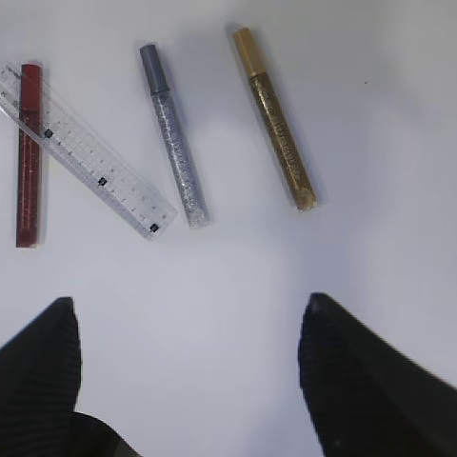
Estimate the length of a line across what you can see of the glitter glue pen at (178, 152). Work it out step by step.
Real size: about 13.0 cm
Edge pixels: (146, 45), (201, 226)
Apparent size = sqrt((201 - 146)^2 + (226 - 45)^2) = 189 px
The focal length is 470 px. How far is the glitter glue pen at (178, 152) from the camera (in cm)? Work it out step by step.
Depth = focal length * real size / apparent size = 470 * 13.0 / 189 = 32.3 cm
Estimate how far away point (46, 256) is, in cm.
35.0
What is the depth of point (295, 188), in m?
0.318
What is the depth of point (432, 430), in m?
0.064
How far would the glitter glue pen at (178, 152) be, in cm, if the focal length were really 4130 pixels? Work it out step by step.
Depth = focal length * real size / apparent size = 4130 * 13.0 / 189 = 284.1 cm
